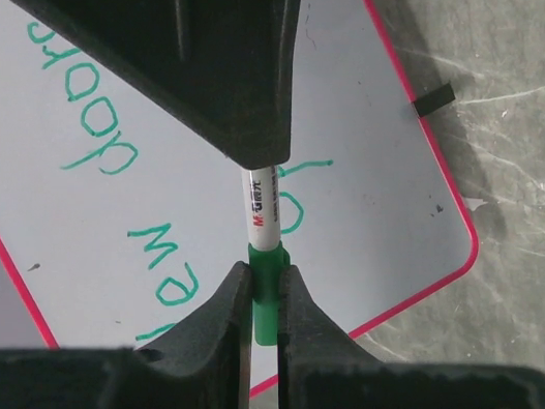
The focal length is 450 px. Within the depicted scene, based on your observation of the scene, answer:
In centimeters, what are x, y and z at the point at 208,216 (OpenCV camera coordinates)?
(-4.3, 0.8, 30.3)

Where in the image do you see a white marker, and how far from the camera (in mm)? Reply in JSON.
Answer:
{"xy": [265, 210], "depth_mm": 126}

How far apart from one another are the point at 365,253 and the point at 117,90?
0.202m

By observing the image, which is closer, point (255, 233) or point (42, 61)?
point (255, 233)

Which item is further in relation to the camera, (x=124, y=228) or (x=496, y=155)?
(x=496, y=155)

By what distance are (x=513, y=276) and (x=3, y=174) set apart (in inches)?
14.87

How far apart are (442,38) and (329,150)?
121 millimetres

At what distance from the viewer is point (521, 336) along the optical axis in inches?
14.35

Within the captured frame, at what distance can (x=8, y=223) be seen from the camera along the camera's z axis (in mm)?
283

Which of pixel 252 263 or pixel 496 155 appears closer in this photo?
pixel 252 263

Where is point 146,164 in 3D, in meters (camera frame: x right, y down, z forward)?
(-0.083, -0.026, 0.297)

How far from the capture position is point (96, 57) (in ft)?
0.270

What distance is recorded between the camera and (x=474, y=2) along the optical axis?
12.07 inches

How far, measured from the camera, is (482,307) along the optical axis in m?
0.377

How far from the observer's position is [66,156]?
0.290m

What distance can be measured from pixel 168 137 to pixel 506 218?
0.857ft

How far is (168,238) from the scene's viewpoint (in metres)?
0.298

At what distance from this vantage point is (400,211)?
0.325 meters
